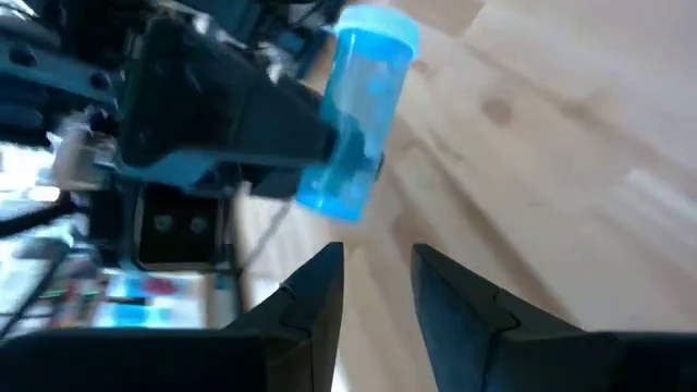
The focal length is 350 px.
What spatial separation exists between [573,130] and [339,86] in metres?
0.198

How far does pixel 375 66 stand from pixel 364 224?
0.287 metres

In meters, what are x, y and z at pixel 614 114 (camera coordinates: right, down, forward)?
(0.166, -0.053, 0.219)

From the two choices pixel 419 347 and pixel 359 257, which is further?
pixel 359 257

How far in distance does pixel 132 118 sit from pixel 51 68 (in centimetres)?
2.8

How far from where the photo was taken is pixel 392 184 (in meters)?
0.371

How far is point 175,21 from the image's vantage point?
114 mm

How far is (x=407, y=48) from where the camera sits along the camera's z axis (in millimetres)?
113

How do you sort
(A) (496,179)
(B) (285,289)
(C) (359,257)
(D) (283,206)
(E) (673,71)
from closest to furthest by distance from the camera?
(B) (285,289), (E) (673,71), (A) (496,179), (C) (359,257), (D) (283,206)

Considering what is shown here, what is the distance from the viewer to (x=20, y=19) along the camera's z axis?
0.112 m

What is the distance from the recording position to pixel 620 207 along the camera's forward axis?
205 mm

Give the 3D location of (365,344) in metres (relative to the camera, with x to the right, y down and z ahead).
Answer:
(0.014, 0.142, 0.344)

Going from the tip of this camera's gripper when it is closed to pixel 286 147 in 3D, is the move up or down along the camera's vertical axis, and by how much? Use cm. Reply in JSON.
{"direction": "up", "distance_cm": 3.6}

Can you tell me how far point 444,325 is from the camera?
7.9 centimetres

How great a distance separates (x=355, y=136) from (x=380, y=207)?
10.44 inches

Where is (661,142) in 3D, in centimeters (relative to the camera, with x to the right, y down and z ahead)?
(17.6, -3.2, 19.7)

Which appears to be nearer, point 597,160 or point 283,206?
point 597,160

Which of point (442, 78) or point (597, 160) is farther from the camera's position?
point (442, 78)

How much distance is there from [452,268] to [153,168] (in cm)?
11.7

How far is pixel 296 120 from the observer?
11.3cm

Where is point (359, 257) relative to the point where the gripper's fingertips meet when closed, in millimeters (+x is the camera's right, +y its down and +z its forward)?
(0, 44, 273)

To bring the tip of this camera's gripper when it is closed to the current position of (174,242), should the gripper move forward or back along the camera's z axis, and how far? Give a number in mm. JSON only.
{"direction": "forward", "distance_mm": 66}

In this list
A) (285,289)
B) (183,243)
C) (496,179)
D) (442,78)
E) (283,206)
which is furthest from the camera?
(283,206)

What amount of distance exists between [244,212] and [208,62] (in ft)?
1.967

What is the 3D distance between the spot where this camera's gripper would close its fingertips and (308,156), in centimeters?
4.0

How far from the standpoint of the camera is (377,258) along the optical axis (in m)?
0.361

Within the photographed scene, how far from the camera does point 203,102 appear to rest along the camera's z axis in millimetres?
128
